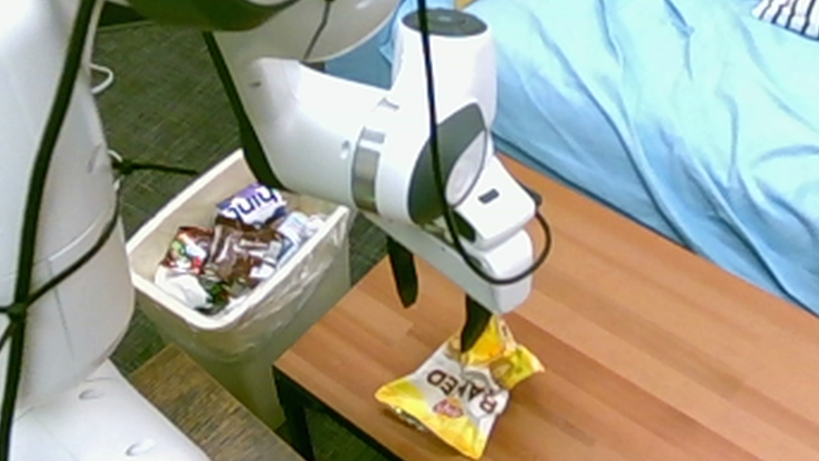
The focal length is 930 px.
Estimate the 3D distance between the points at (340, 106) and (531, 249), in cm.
22.6
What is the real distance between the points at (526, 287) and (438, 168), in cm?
20.0
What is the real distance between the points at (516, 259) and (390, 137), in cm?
19.0
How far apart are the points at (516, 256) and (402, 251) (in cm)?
16.4
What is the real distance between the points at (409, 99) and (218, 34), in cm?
16.2
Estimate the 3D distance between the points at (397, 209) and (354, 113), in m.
0.079
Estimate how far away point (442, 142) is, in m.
0.683
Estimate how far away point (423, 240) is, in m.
0.881
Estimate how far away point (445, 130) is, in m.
0.687
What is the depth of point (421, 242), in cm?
88.6
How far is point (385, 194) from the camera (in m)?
0.694
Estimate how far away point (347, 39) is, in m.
0.521
